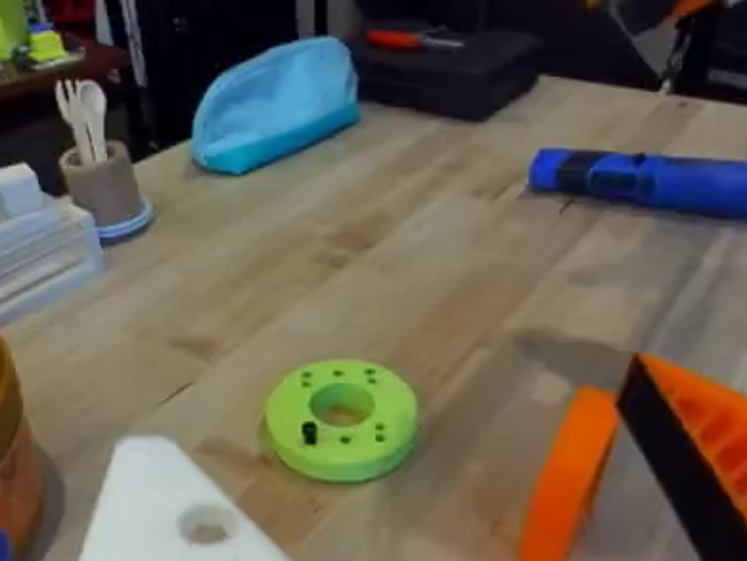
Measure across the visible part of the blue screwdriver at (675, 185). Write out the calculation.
Physical size: about 4.3 cm
Endpoints: (674, 210), (678, 158)
Size in the image = sqrt((678 - 674)^2 + (210 - 158)^2) = 52 px
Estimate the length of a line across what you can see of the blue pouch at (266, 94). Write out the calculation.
Physical size: about 9.6 cm
Endpoints: (251, 61), (292, 149)
Size in the image = sqrt((292 - 251)^2 + (149 - 61)^2) = 97 px
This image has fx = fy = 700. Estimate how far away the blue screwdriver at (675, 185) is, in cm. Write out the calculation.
Depth = focal length * physical size / size in the image = 700 * 4.3 / 52 = 57.9 cm
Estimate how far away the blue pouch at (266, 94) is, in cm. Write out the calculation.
Depth = focal length * physical size / size in the image = 700 * 9.6 / 97 = 69.3 cm
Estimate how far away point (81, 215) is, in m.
0.548
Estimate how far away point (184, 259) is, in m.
0.584
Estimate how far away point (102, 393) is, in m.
0.453
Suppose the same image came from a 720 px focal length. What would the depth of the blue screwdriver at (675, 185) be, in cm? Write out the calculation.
Depth = focal length * physical size / size in the image = 720 * 4.3 / 52 = 59.5 cm
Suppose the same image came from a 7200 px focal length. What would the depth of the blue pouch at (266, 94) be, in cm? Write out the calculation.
Depth = focal length * physical size / size in the image = 7200 * 9.6 / 97 = 712.6 cm
